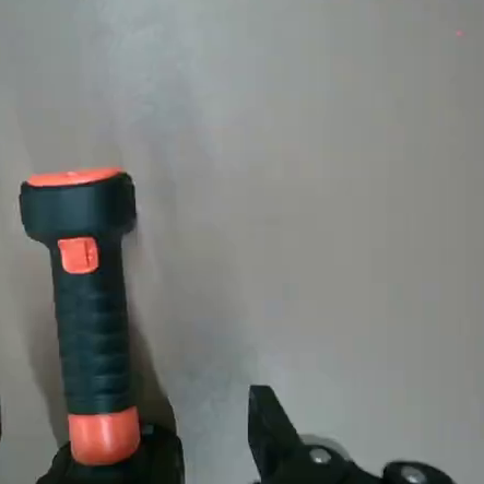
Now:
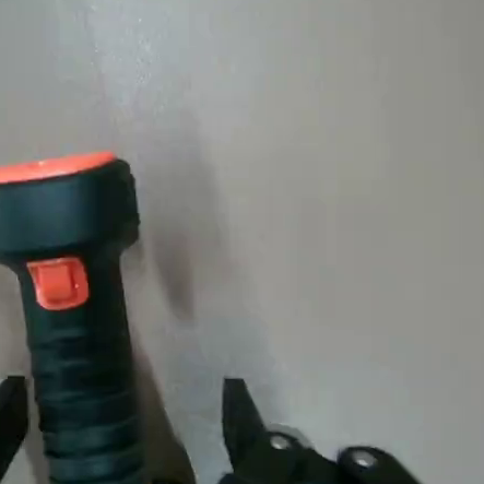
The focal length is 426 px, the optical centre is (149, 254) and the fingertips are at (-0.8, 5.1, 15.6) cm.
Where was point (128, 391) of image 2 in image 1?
[123, 337]
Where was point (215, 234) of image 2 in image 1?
[200, 227]
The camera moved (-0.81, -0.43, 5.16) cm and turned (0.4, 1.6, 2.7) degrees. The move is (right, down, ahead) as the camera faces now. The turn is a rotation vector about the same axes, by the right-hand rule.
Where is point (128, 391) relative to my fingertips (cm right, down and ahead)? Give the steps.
Match in image 1: (123, 337)
Lens distortion: small
Corrected for the turn = (123, 337) rotated by (-0.4, -1.6, -2.7) degrees = (115, 342)
Shift in y = 342 − 391 = -49 px
Pixels from centre = 342 − 254 = 88 px
Depth = (focal length × move down − pixels from centre × move ahead) ÷ shift = (426 × (-0.43) − 88 × 5.16) ÷ (-49) = (-183.18 − 454.08) ÷ (-49) = -637.26 ÷ (-49) = 13.0 cm
Right of the camera = (x − centre x) × depth ÷ focal length = (128 − 149) × 13.0 ÷ 426 = -0.6 cm
Down from the camera = (y − centre y) × depth ÷ focal length = (391 − 254) × 13.0 ÷ 426 = 4.2 cm
From the fingertips = (right, down, depth) − fingertips = (-0.6, 4.2, 13.0) − (-0.8, 5.1, 15.6) = (0.2, -0.9, -2.6) cm
Between the fingers? maybe
